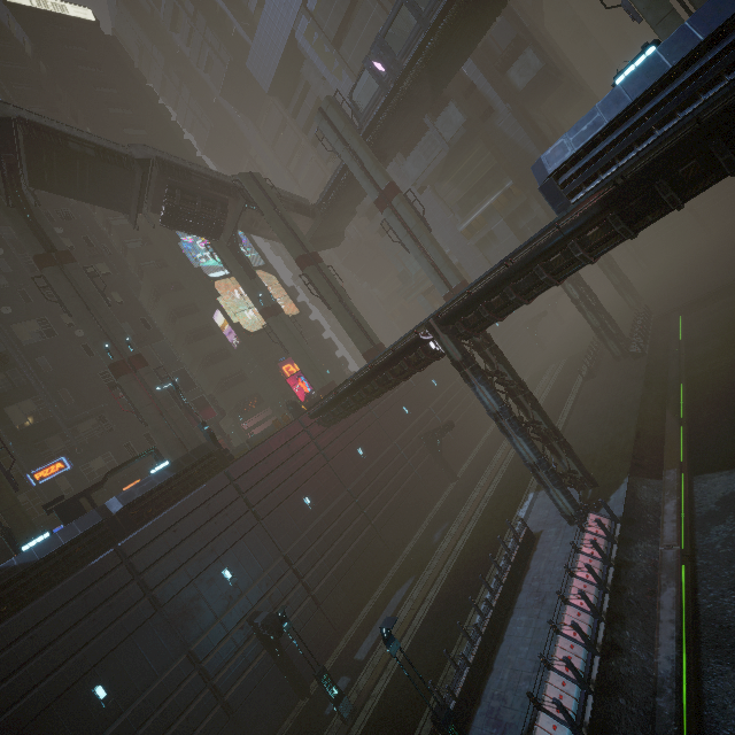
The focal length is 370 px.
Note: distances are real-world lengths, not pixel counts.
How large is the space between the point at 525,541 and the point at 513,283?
12394 mm

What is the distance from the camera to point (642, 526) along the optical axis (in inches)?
625

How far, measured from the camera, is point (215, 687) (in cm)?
1728

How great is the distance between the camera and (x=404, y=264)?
4831cm

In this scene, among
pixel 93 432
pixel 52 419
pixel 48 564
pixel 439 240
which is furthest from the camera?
pixel 439 240

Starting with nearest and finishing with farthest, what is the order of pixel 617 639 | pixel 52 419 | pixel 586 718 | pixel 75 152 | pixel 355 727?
pixel 586 718 < pixel 617 639 < pixel 355 727 < pixel 75 152 < pixel 52 419

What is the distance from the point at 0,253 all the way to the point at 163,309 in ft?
41.4

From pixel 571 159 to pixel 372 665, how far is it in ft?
74.3

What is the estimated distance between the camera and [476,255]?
129 ft

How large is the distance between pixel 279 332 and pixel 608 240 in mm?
26478

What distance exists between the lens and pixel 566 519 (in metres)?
17.6

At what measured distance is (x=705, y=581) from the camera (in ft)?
41.8

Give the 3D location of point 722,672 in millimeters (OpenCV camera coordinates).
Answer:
(9997, 8576, 10336)

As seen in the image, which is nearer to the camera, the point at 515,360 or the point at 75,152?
the point at 75,152

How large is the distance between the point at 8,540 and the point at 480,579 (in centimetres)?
2363

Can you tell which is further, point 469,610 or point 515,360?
point 515,360

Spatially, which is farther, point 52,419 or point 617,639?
point 52,419

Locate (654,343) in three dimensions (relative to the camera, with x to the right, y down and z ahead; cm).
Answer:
(2438, -200, 3127)

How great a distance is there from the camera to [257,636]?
18797 mm

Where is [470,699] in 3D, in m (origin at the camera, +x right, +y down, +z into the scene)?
(3.59, 11.62, 12.84)

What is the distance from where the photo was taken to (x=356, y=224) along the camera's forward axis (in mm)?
58281

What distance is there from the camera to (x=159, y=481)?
65.9 feet

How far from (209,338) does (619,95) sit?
3761cm
